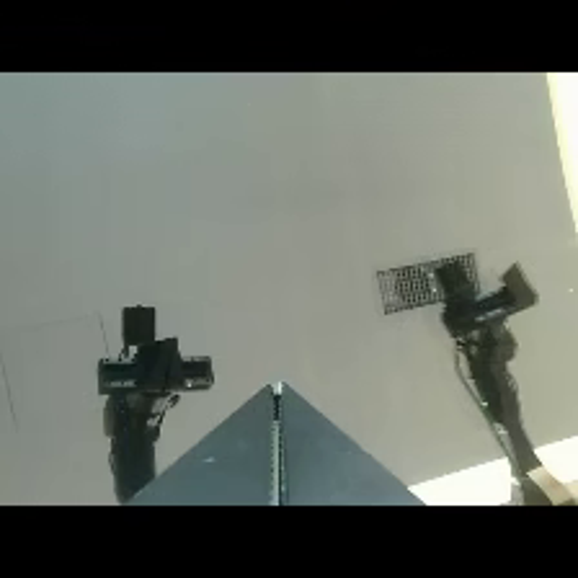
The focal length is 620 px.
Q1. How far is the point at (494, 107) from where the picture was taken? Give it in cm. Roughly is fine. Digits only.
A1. 53

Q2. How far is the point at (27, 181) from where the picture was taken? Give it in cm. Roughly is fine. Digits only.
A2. 44

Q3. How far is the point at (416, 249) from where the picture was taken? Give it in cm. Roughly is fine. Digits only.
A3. 51

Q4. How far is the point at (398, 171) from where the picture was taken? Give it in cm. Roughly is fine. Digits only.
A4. 51

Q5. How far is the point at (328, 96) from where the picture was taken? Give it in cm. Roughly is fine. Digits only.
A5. 50

